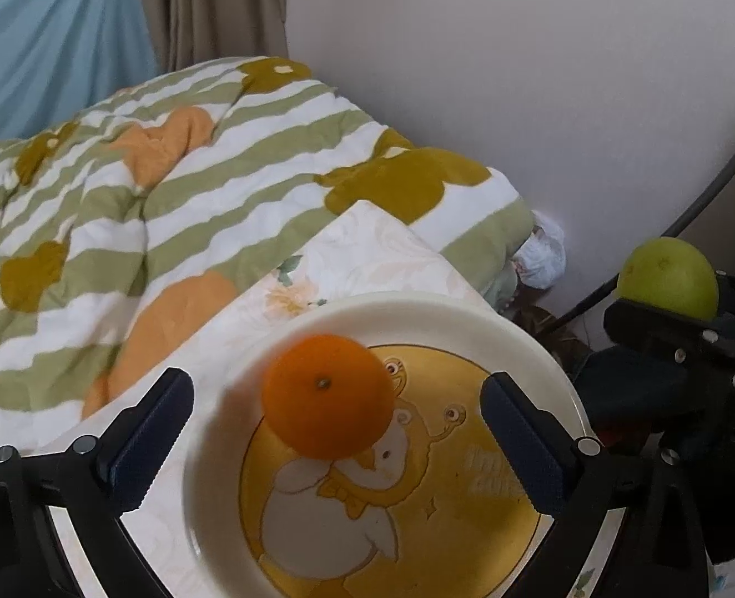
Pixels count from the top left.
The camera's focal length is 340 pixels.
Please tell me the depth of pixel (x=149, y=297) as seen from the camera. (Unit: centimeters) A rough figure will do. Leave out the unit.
38
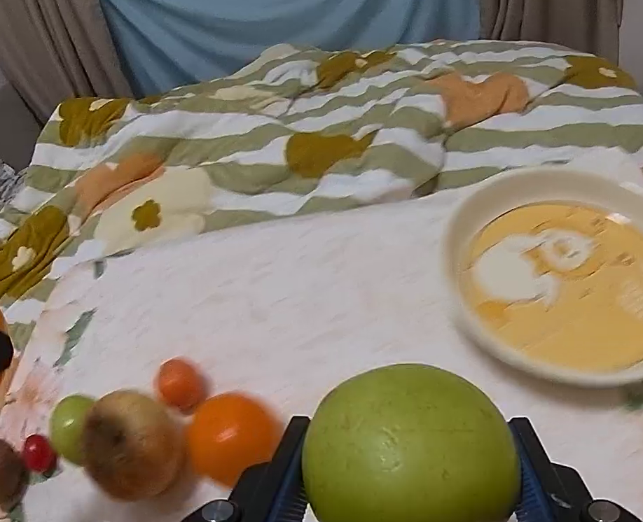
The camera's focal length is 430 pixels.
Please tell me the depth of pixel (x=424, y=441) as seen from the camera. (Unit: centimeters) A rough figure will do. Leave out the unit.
8
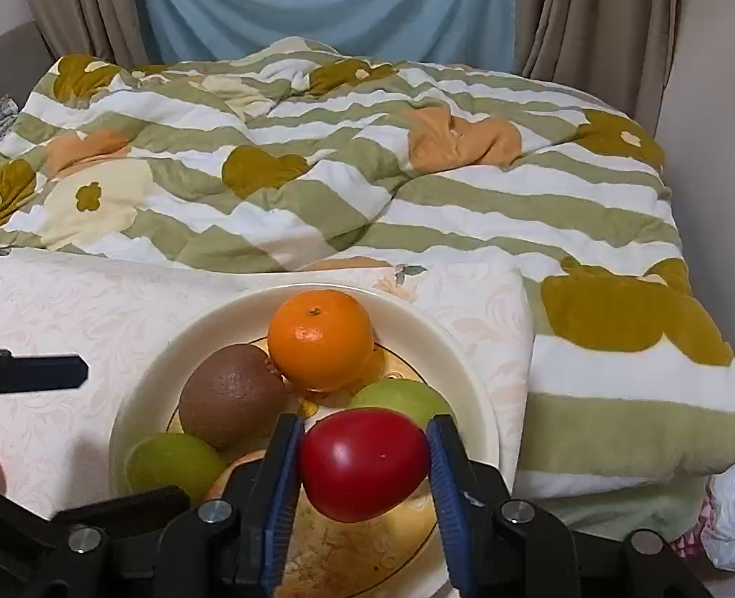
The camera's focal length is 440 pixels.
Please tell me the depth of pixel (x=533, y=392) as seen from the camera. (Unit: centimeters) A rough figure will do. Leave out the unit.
38
